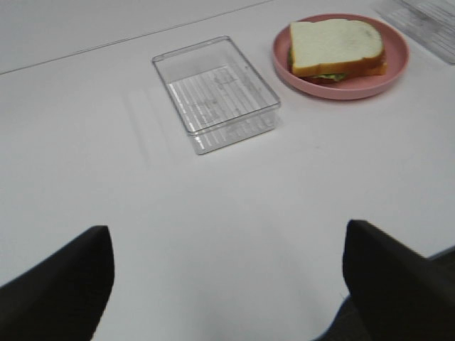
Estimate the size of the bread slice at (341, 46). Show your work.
Actual size ~ 13.4 cm
Edge pixels: (291, 48), (383, 45)
Size in pixels = sqrt((383 - 291)**2 + (48 - 45)**2) = 92 px
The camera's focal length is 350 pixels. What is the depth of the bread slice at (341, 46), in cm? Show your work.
Distance = focal length * actual size / size in pixels = 350 * 13.4 / 92 = 51.0 cm
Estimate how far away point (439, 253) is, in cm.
36.8
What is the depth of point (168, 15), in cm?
73.6
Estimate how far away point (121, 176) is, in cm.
46.5
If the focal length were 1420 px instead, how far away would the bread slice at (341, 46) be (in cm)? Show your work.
Distance = focal length * actual size / size in pixels = 1420 * 13.4 / 92 = 206.8 cm
